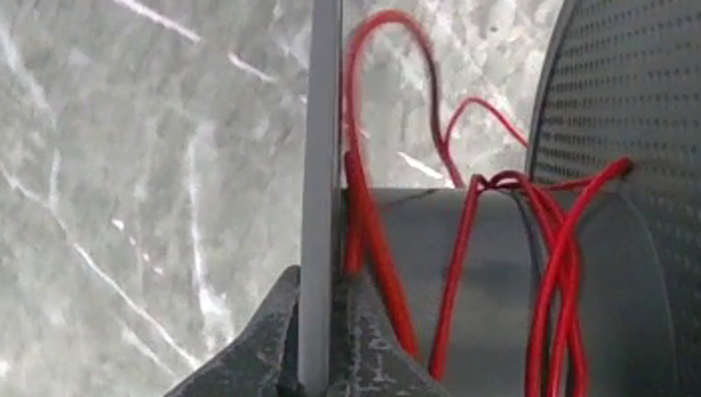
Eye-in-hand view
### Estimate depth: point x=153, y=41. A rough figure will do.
44 centimeters

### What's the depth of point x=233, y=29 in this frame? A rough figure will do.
44 centimeters

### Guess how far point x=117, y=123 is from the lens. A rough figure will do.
44 centimeters

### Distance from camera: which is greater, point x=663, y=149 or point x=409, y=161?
point x=409, y=161

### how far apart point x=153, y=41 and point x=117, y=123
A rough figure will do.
5 centimeters

